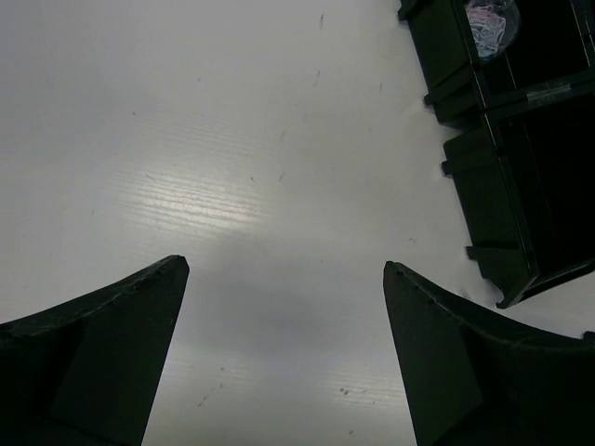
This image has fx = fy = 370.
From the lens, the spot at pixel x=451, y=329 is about 8 centimetres away.
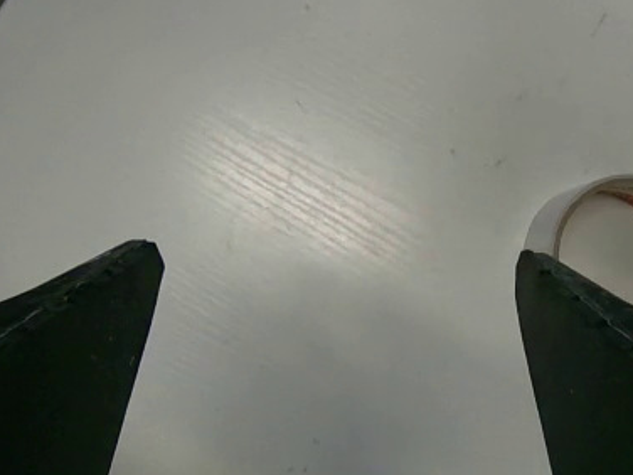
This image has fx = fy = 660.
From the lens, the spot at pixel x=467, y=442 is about 36 centimetres away.
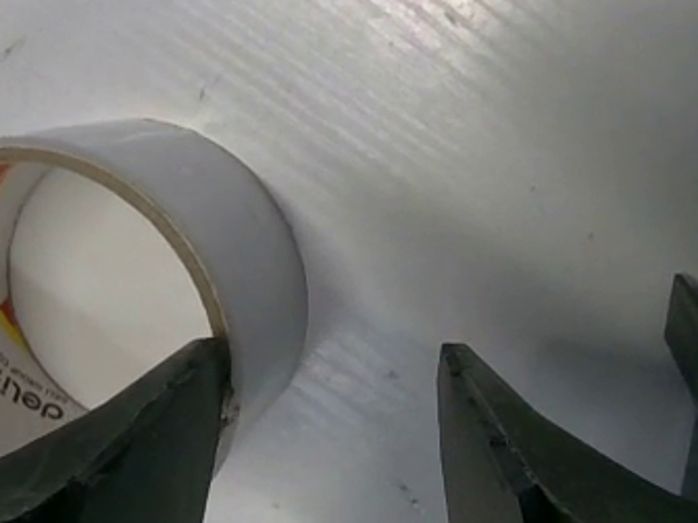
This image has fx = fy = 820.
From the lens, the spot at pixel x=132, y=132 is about 18 centimetres away.
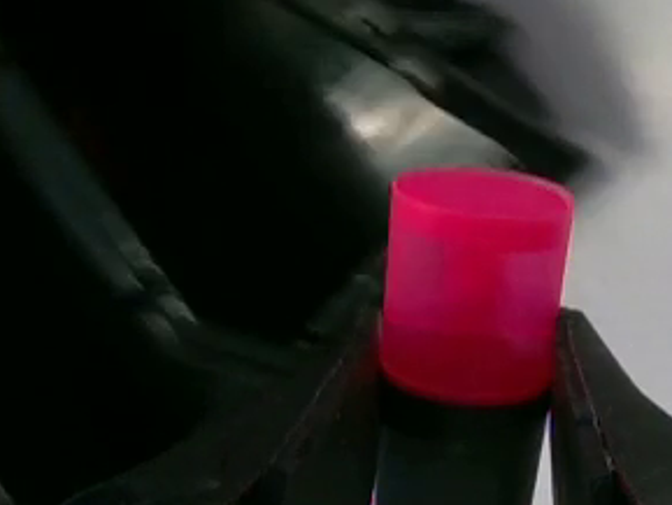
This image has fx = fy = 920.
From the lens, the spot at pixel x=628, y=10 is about 26 centimetres away.
